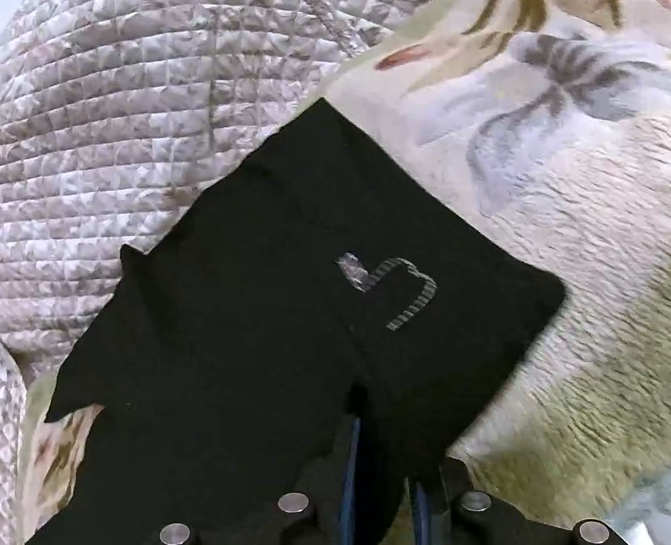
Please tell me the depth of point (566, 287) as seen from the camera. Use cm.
Around 12.3 centimeters
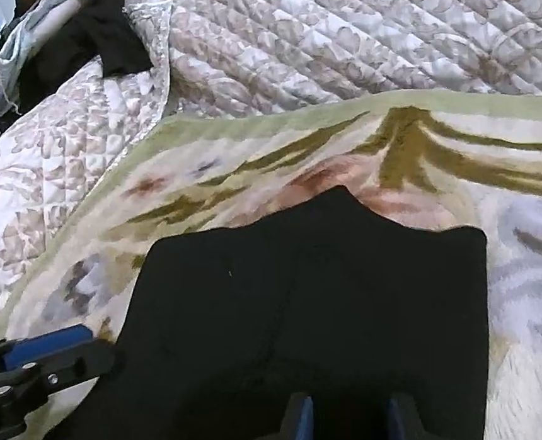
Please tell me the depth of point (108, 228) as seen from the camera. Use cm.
Around 40.6 centimeters
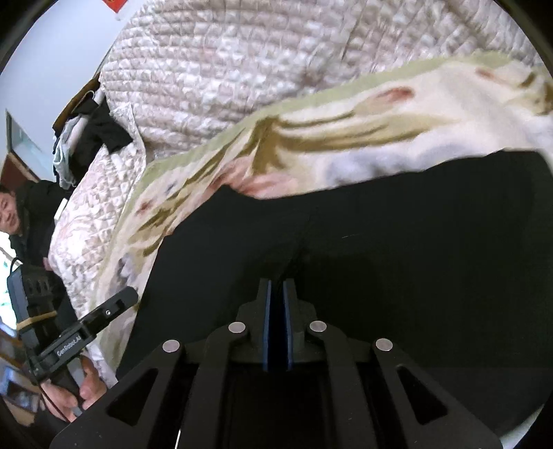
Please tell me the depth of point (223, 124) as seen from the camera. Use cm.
Around 42.8 centimeters
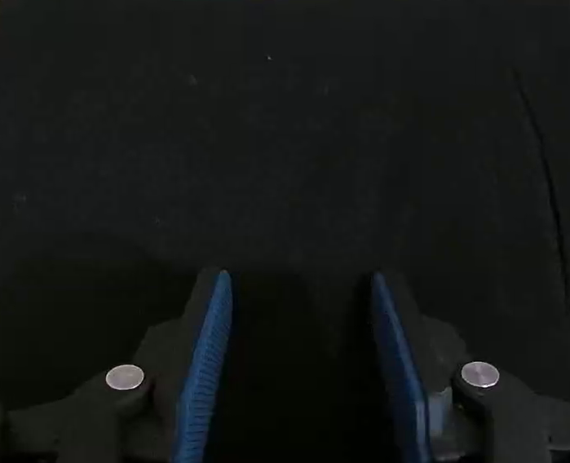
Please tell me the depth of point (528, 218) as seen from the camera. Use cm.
Around 12.0 centimeters
